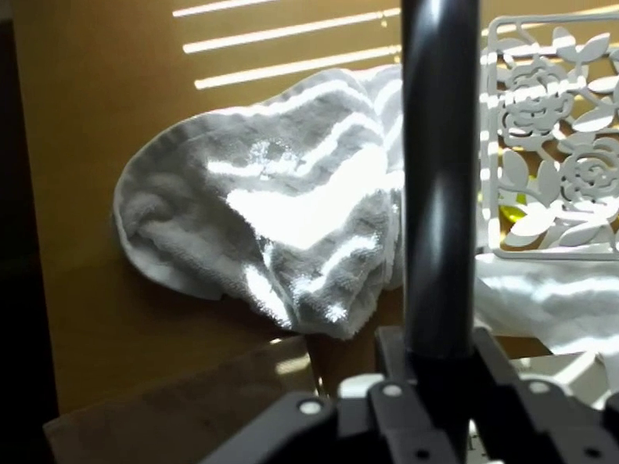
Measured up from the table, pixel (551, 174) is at 3 cm.
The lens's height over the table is 35 cm.
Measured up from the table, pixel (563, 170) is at 3 cm.
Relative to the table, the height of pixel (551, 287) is 3 cm.
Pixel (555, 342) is 2 cm above the table.
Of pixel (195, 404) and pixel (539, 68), pixel (539, 68) is higher.
